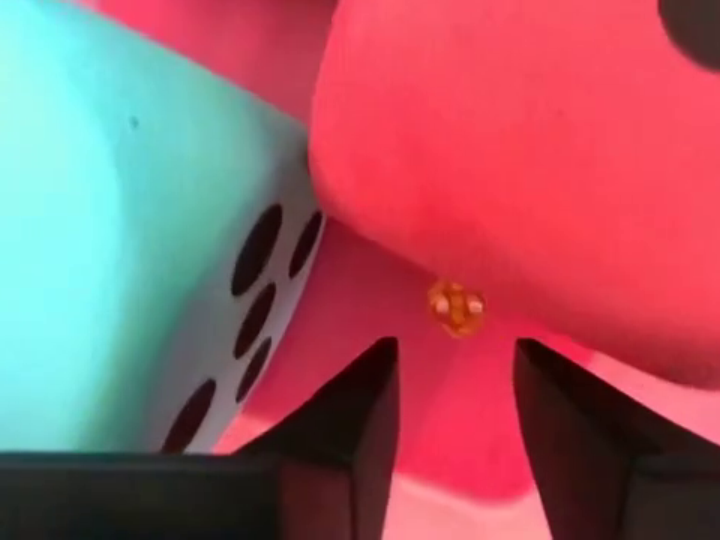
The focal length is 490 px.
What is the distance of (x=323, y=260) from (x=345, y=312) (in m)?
0.015

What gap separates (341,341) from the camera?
134mm

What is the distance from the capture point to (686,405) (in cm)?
12.7

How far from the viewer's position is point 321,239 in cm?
13.0

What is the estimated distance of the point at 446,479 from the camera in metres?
0.135

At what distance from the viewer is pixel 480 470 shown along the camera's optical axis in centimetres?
13.4

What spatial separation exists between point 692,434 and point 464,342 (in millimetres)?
72

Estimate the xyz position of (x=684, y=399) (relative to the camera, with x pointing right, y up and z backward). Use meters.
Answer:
(0.091, -0.036, -0.127)

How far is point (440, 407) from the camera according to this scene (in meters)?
0.133

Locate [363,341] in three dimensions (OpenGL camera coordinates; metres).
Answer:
(0.001, -0.019, -0.133)

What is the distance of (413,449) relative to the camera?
0.135m

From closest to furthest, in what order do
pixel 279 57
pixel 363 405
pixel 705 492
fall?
pixel 705 492, pixel 363 405, pixel 279 57

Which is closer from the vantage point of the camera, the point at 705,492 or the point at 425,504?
the point at 705,492

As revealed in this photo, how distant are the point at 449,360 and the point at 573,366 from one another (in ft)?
0.161

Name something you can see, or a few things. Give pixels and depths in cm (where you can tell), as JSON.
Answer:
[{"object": "tiny orange bead", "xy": [455, 306], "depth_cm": 12.6}, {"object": "teal die", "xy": [59, 225]}]

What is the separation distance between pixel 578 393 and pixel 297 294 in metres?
0.073

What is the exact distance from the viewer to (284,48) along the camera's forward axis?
0.414 feet

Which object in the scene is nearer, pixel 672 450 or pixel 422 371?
pixel 672 450
